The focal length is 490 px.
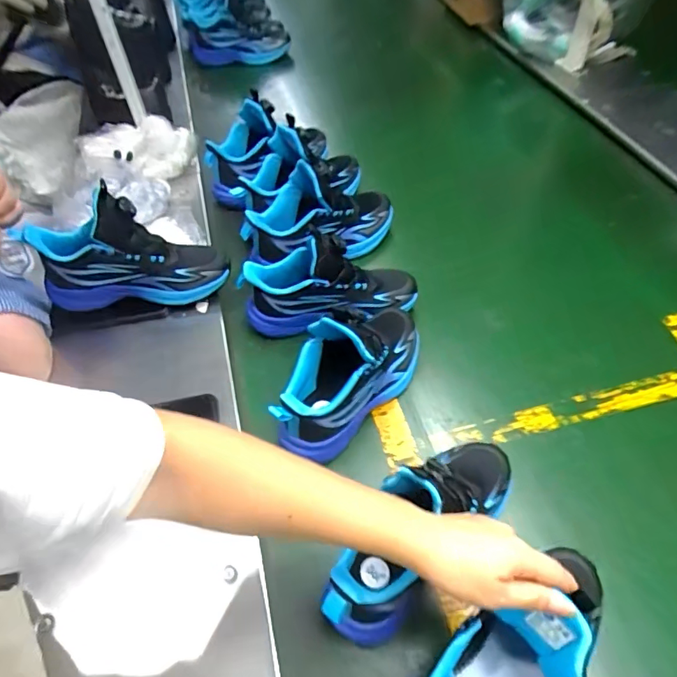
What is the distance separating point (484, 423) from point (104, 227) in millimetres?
536

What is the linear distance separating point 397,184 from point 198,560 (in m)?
1.256

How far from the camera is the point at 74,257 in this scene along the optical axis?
0.629m

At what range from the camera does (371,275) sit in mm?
692

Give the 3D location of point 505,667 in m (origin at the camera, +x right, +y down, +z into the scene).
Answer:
(0.146, 0.287, 0.428)

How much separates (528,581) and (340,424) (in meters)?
0.252

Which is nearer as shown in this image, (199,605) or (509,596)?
(509,596)

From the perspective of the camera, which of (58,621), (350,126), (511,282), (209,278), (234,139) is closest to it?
(58,621)

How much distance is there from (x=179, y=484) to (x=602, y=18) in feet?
4.143

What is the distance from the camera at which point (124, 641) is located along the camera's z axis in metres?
0.485

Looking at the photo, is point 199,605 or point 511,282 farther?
point 511,282

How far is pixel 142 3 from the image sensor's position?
4.413 ft

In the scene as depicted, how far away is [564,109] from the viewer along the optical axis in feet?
3.677

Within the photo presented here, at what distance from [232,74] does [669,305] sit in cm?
117.0

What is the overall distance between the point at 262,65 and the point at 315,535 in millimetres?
1317

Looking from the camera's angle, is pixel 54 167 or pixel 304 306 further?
pixel 54 167

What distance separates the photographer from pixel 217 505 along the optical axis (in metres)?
0.313

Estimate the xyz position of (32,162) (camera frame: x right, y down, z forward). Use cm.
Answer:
(-72.7, -41.9, 116.3)

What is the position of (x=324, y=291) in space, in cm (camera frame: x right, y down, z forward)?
(-1.8, -6.1, 63.3)

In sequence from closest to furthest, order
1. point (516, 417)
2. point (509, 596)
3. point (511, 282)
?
point (509, 596), point (516, 417), point (511, 282)

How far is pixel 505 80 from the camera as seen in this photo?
1.239m

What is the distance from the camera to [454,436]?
58.5cm

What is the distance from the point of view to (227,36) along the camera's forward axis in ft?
4.296
